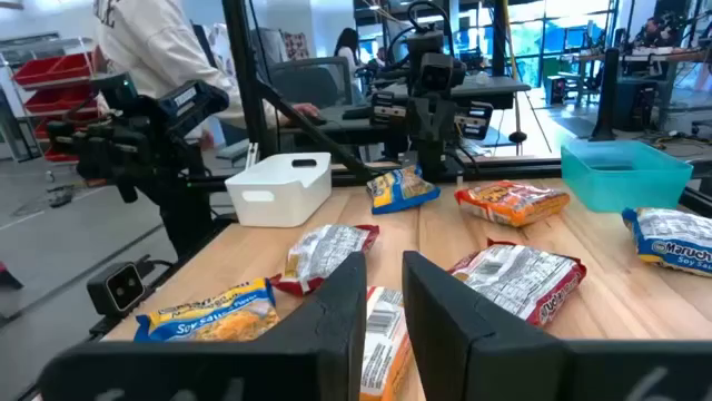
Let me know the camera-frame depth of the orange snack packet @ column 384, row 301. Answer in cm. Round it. 34 centimeters
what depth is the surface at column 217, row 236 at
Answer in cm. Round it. 61 centimeters
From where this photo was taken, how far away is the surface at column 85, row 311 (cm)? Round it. 186 centimeters
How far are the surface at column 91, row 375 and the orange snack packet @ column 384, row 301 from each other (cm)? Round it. 32 centimeters
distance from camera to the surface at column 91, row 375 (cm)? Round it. 4 centimeters
